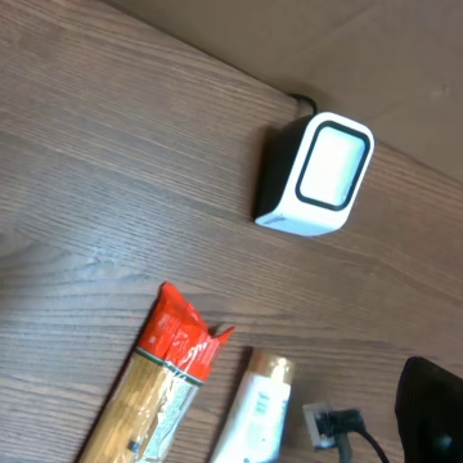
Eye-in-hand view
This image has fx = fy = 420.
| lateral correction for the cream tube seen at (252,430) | right |
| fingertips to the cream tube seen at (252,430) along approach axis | 22.7 cm |
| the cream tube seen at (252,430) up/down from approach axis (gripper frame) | 30.1 cm down |
